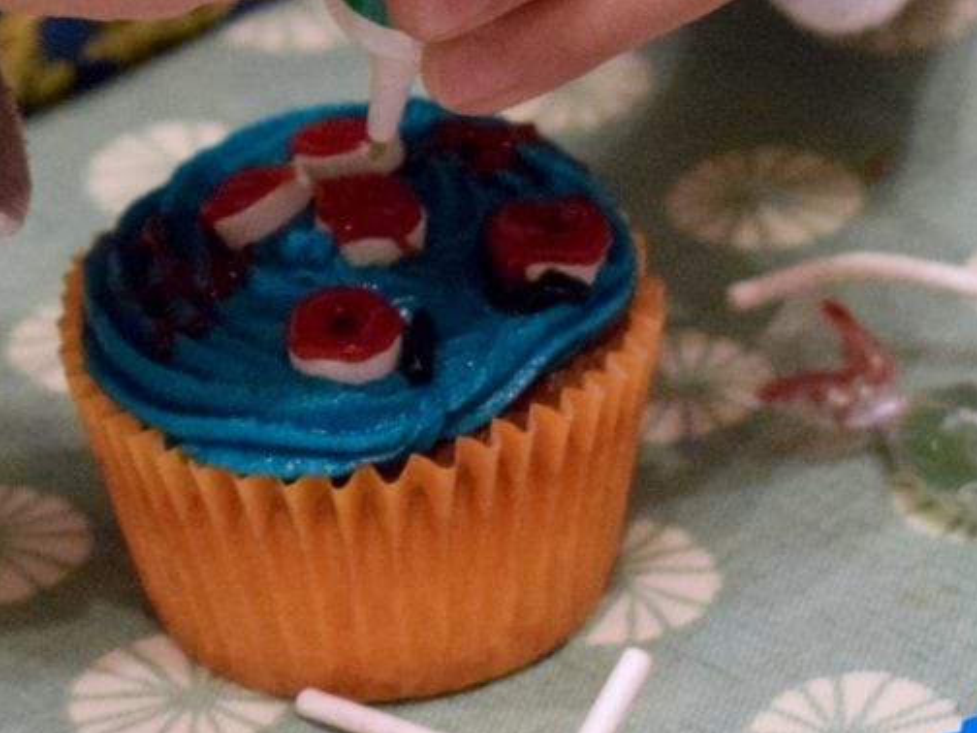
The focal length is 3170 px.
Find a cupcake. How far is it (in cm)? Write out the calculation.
Location: (367, 400)
Endpoints: (338, 693), (413, 101)
Size in the image = sqrt((413 - 338)^2 + (693 - 101)^2) = 597 px
Physical size ≈ 7.1 cm
Distance from the camera = focal length * physical size / size in the image = 3170 * 7.1 / 597 = 37.7 cm
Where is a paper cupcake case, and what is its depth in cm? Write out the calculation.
Location: (388, 534)
Endpoints: (138, 569), (627, 497)
Size in the image = sqrt((627 - 138)^2 + (569 - 497)^2) = 494 px
Physical size ≈ 5.9 cm
Distance from the camera = focal length * physical size / size in the image = 3170 * 5.9 / 494 = 37.9 cm
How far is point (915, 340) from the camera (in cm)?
43.6
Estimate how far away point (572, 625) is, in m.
0.39
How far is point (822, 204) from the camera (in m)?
0.47
